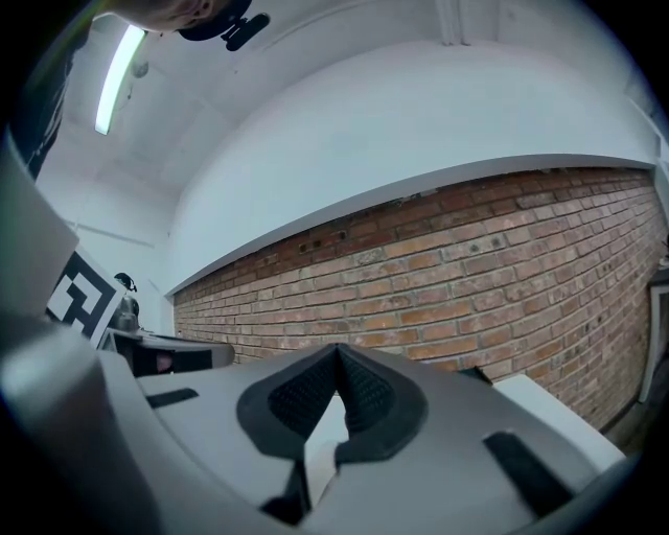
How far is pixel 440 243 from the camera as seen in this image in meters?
0.477

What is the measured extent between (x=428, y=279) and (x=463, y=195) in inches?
13.63

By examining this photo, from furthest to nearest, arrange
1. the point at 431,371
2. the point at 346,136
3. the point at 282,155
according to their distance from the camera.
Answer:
1. the point at 282,155
2. the point at 346,136
3. the point at 431,371

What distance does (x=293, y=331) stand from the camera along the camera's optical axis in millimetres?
656

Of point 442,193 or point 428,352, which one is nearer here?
point 428,352

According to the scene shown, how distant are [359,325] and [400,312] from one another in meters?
0.154

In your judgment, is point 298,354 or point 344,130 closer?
point 298,354

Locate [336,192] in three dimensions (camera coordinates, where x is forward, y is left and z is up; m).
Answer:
(0.510, 0.001, 0.252)

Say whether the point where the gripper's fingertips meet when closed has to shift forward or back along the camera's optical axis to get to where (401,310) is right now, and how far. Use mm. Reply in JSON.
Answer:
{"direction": "forward", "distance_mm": 387}

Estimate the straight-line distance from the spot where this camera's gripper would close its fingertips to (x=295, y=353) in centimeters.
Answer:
2.5

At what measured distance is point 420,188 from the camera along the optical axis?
465mm

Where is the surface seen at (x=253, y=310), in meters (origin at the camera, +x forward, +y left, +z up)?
(0.786, 0.451, -0.242)

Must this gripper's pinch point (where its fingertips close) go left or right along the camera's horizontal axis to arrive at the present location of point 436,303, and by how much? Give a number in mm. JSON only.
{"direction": "right", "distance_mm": 328}

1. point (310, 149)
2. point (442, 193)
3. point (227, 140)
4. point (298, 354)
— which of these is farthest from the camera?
point (227, 140)

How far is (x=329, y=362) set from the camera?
0.314 feet

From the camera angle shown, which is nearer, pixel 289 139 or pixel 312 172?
pixel 312 172

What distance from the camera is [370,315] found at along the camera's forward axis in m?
0.535

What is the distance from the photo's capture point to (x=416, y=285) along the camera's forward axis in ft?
1.603

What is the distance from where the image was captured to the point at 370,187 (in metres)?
0.460

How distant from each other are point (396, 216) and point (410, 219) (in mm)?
52

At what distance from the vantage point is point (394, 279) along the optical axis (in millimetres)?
523

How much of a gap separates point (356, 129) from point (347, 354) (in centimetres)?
77.8

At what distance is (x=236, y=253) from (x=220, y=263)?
0.737ft

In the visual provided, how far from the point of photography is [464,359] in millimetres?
375

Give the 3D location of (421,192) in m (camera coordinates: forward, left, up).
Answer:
(0.528, -0.325, 0.282)

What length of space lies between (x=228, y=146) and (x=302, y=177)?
150.6 cm

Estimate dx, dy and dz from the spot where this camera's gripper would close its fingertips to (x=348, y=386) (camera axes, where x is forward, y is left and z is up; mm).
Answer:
(-17, -15, -26)
